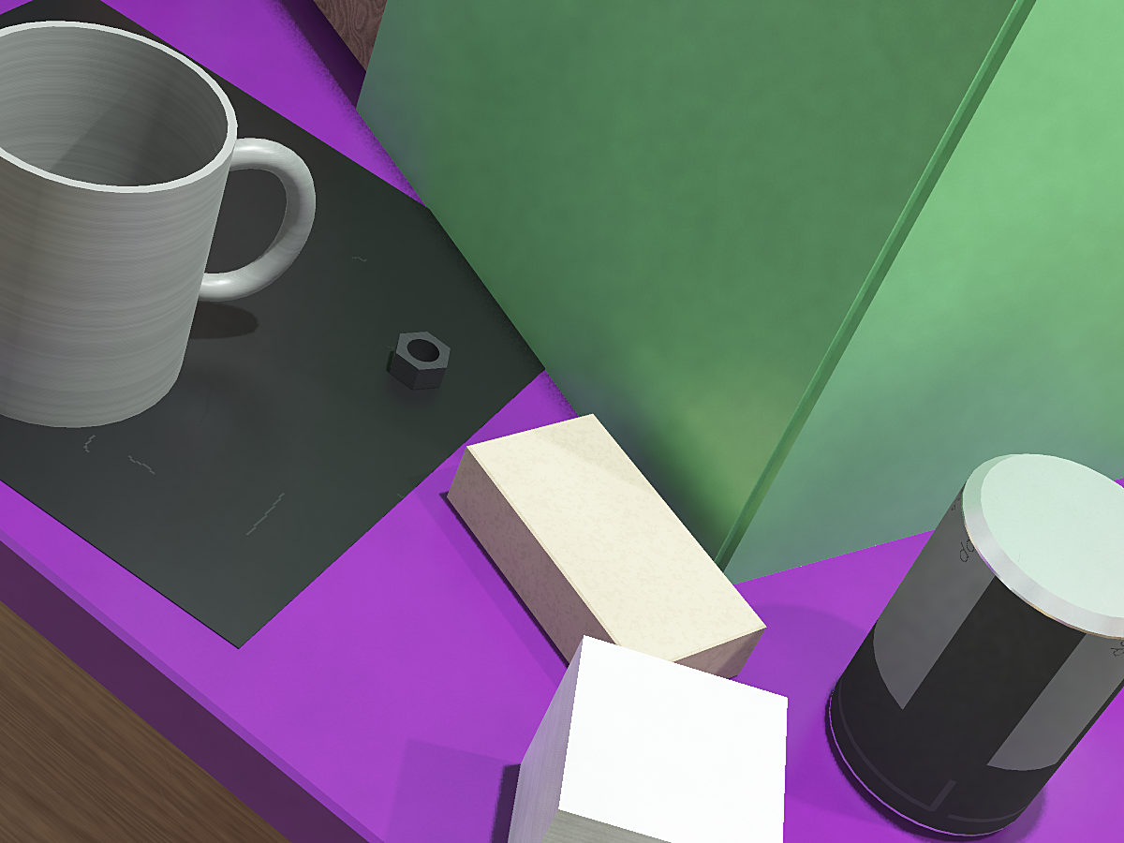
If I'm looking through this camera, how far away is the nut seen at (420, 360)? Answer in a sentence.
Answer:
I'd estimate 70.6 centimetres.
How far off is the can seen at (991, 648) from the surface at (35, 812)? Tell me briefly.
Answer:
Roughly 81.8 centimetres in a straight line.
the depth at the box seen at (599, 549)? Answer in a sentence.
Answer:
The camera is 62.6 centimetres from the box seen at (599, 549).
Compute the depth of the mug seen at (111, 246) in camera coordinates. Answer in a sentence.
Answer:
The camera is 57.8 centimetres from the mug seen at (111, 246).
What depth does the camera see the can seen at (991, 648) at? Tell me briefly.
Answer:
Roughly 56.4 centimetres.
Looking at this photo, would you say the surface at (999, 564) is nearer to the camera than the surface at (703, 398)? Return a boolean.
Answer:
true
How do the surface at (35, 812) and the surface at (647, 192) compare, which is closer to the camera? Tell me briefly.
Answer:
Closer: the surface at (647, 192)
